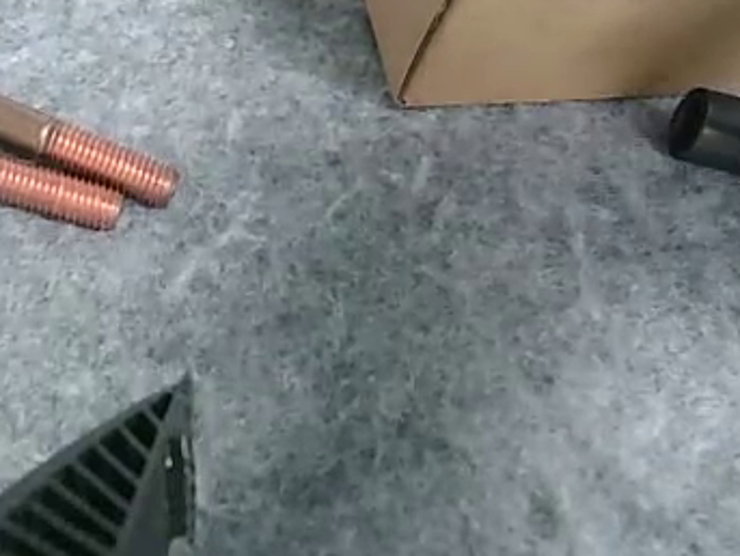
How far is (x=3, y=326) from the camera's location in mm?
186

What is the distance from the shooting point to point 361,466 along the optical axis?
193 millimetres

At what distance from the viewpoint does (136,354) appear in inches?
7.53

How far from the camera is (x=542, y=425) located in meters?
0.207

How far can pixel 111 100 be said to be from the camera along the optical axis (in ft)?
0.709

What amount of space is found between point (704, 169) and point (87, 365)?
0.157 metres

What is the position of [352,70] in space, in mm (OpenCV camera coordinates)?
(-4, -51, 238)

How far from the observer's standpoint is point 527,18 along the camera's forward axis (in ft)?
0.689

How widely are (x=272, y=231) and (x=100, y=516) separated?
0.369 ft

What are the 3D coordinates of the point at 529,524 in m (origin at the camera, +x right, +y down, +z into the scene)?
(0.031, 0.048, 0.197)

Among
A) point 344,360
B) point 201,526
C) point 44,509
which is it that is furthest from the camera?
point 344,360

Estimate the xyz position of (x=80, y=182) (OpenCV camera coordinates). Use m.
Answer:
(-0.060, -0.020, 0.198)

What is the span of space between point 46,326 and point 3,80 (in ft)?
0.202

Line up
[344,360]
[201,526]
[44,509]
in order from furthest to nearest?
1. [344,360]
2. [201,526]
3. [44,509]

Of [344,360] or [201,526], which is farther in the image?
[344,360]

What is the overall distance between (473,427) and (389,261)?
0.040 m

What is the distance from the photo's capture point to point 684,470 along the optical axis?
211 millimetres

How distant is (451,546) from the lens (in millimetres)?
191

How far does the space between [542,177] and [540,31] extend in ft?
0.121

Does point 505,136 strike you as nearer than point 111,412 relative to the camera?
No

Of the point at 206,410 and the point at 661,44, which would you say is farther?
the point at 661,44

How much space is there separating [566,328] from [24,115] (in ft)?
0.412

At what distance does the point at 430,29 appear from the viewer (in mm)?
210
